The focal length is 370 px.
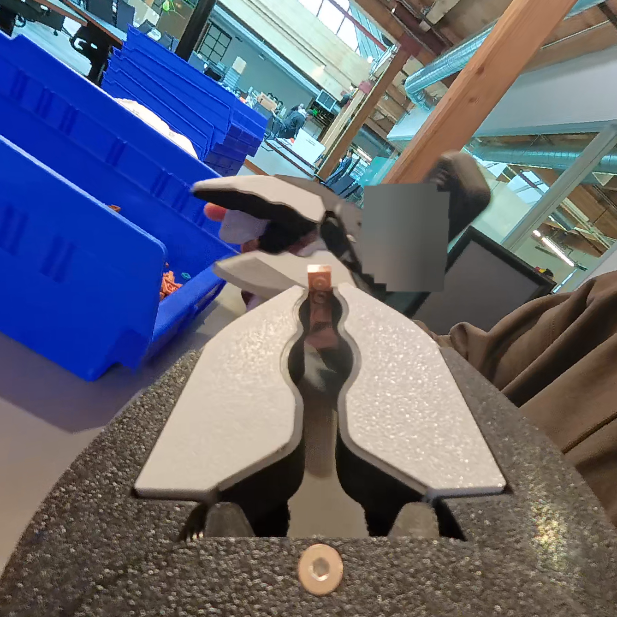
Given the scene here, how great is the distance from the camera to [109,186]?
1.196ft

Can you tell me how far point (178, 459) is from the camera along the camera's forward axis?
0.225ft

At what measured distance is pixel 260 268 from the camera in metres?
0.20

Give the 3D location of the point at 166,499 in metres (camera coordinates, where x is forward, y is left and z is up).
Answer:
(0.063, 0.024, -0.032)

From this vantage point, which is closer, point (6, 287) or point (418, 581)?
point (418, 581)

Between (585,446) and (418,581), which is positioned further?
(585,446)

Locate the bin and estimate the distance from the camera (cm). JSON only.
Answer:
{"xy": [25, 218], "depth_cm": 17.6}

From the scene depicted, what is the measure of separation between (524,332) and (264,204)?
0.34 metres

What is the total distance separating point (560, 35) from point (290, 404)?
548.5 cm

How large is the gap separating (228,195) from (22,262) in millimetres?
104

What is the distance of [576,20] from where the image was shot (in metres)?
3.55

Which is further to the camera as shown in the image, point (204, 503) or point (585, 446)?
point (585, 446)

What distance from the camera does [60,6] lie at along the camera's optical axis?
2253 millimetres

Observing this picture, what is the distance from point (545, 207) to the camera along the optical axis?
9.309 feet

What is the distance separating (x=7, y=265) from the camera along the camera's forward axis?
18.9 cm

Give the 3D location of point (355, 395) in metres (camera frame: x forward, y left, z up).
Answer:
(0.081, -0.011, -0.019)

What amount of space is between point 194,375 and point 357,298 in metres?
0.05

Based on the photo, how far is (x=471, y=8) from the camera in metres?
4.46
